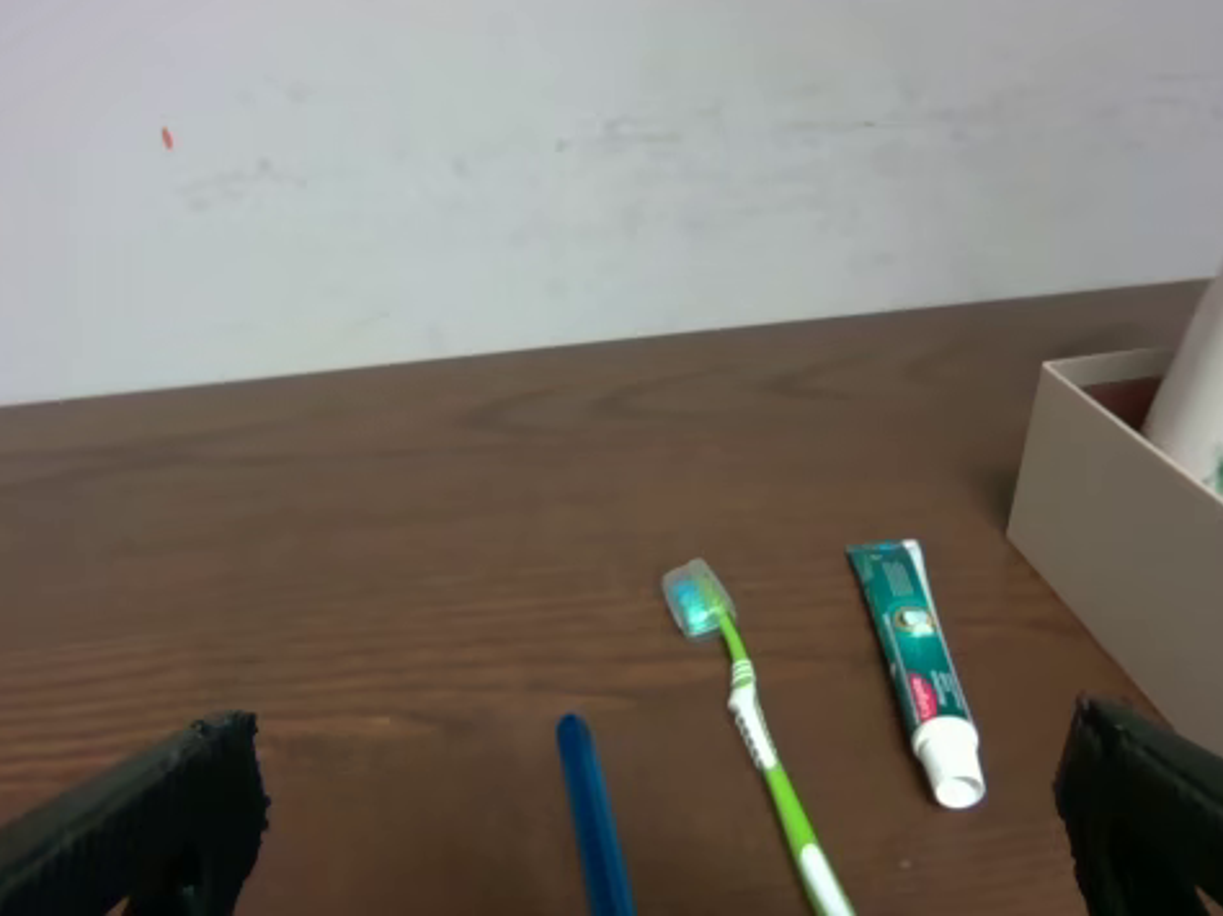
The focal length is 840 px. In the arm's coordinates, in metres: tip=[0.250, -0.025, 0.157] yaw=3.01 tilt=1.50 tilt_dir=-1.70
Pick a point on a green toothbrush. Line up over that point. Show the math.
Green toothbrush: at (697, 597)
Spot straight below the gripper: below the picture
Offset right in the picture ≈ 0.019 m
Offset up in the picture ≈ 0.216 m
Picture right, in the arm's axes = (cos(yaw), sin(yaw)) = (cos(3.01), sin(3.01)) = (-0.991, 0.131)
Picture up, in the arm's axes = (-sin(yaw), cos(yaw)) = (-0.131, -0.991)
Move = offset right · picture right + offset up · picture up = 0.019 · (-0.991, 0.131) + 0.216 · (-0.131, -0.991) = (-0.047, -0.212) m
Goal = tip + move = (0.250, -0.025) + (-0.047, -0.212) = (0.203, -0.237) m
Length of the move = √((-0.047)² + (-0.212)²) = 0.217 m
Already lined up (within 0.02 m)? 0.217 ≥ 0.02, so no
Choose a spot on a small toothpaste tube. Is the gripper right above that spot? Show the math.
Small toothpaste tube: at (886, 563)
Spot straight below the gripper: below the picture
Offset right in the picture ≈ 0.102 m
Offset up in the picture ≈ 0.227 m
Picture right, in the arm's axes = (cos(yaw), sin(yaw)) = (cos(3.01), sin(3.01)) = (-0.991, 0.131)
Picture up, in the arm's axes = (-sin(yaw), cos(yaw)) = (-0.131, -0.991)
Move = offset right · picture right + offset up · picture up = 0.102 · (-0.991, 0.131) + 0.227 · (-0.131, -0.991) = (-0.131, -0.212) m
Goal = tip + move = (0.250, -0.025) + (-0.131, -0.212) = (0.119, -0.237) m
Length of the move = √((-0.131)² + (-0.212)²) = 0.249 m
Lined up (within 0.02 m)? 0.249 ≥ 0.02, so no
